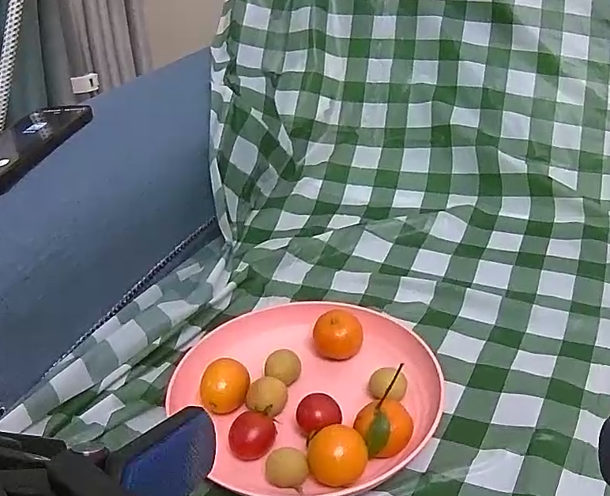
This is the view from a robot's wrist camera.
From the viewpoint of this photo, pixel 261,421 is 37.8 centimetres away.
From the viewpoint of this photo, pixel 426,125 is 68.1 centimetres away.
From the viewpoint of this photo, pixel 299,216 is 65.4 centimetres away.
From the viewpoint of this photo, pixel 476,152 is 64.2 centimetres away.
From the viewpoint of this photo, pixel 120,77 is 110.1 centimetres away.
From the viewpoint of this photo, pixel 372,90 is 71.3 centimetres away.
